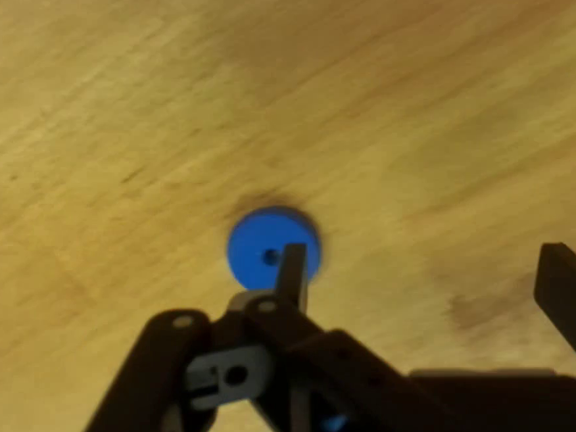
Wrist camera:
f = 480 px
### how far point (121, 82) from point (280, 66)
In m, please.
0.059 m

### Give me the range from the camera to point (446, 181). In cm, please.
18.0 cm

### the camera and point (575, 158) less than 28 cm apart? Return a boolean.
true

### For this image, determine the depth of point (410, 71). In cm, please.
16.8 cm

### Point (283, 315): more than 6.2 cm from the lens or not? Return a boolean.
true

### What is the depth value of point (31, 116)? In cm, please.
19.3 cm

